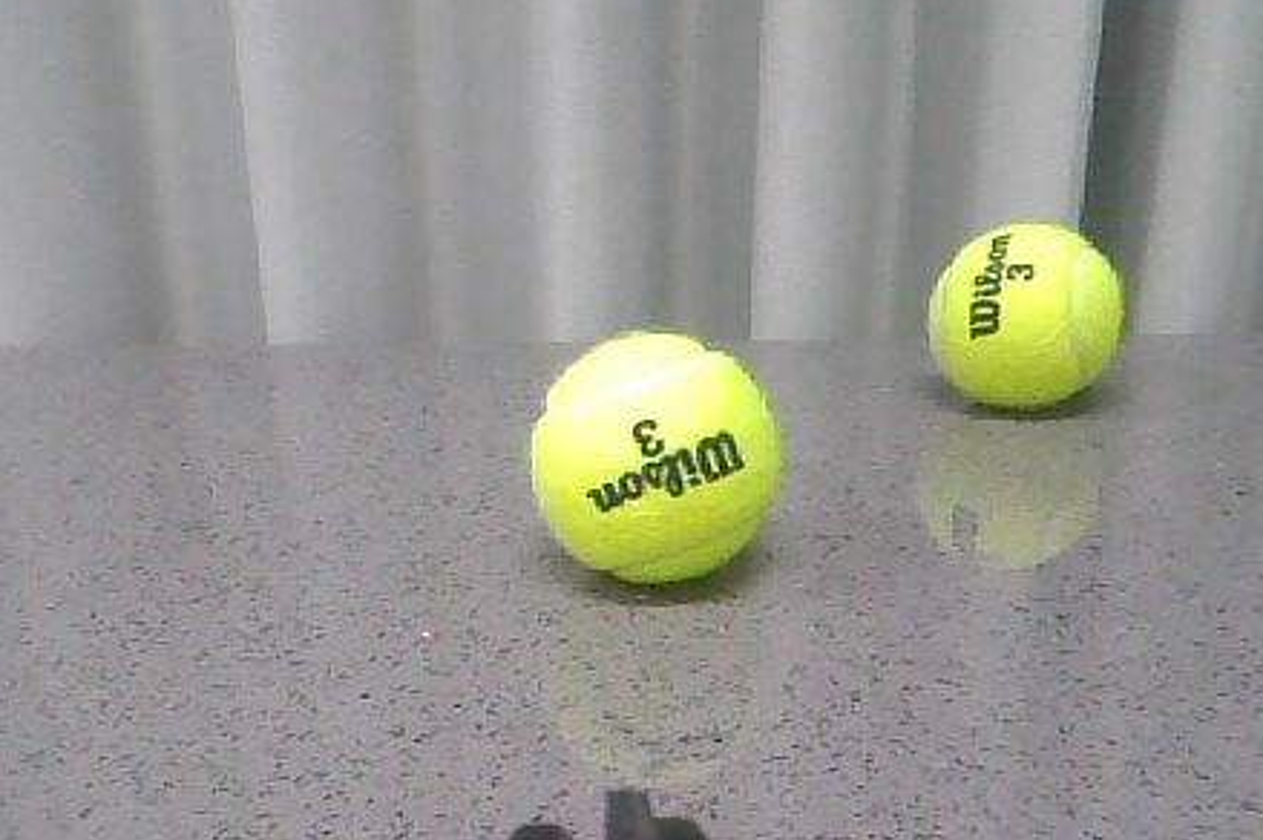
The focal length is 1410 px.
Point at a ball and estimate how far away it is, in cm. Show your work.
Location: (657, 435)
Edge pixels: (543, 408), (766, 509)
Apparent size = √((766 − 543)² + (509 − 408)²) = 245 px
Actual size ≈ 6.4 cm
Depth = focal length × actual size ÷ apparent size = 1410 × 6.4 ÷ 245 = 36.8 cm
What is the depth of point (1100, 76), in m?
0.614
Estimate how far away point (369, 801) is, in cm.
28.8
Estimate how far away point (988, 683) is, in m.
0.331
